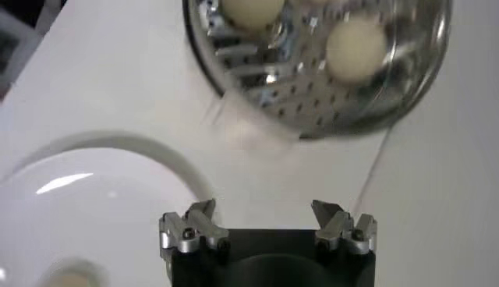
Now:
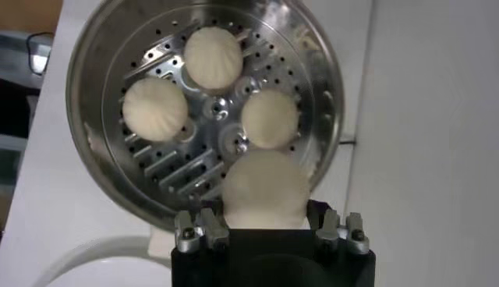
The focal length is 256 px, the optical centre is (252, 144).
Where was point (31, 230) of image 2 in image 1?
[45, 97]
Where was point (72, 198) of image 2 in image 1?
[100, 78]
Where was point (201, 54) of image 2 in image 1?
out of view
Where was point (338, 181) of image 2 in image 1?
[368, 152]
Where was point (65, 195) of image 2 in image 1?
[93, 72]
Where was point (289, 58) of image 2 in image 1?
out of view
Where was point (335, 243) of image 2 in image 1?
on the gripper
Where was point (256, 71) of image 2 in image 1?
out of view
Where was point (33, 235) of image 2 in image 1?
[46, 103]
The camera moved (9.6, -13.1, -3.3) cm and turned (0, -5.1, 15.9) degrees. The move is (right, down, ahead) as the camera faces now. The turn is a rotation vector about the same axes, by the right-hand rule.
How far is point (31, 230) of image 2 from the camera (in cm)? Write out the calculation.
Match in image 1: (45, 97)
Lens distortion: small
With the camera's turn undone = (45, 97) rotated by (0, 5.1, -15.9) degrees = (76, 152)
Parallax in y = 152 - 230 = -78 px
Pixels from centre = 152 - 144 = 8 px
Depth = (focal length × move down - pixels from centre × move ahead) / parallax = (256 × (-13.1) - 8 × (-3.3)) / (-78) = (-3353.6 - (-26.4)) / (-78) = -3327.2 / (-78) = 42.7 cm
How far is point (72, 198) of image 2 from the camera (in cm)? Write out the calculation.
Match in image 1: (100, 78)
Lens distortion: small
With the camera's turn undone = (100, 78) rotated by (0, 5.1, -15.9) degrees = (118, 120)
Parallax in y = 120 - 198 = -78 px
Pixels from centre = 120 - 144 = -24 px
Depth = (focal length × move down - pixels from centre × move ahead) / parallax = (256 × (-13.1) - (-24) × (-3.3)) / (-78) = (-3353.6 - 79.2) / (-78) = -3432.8 / (-78) = 44.0 cm
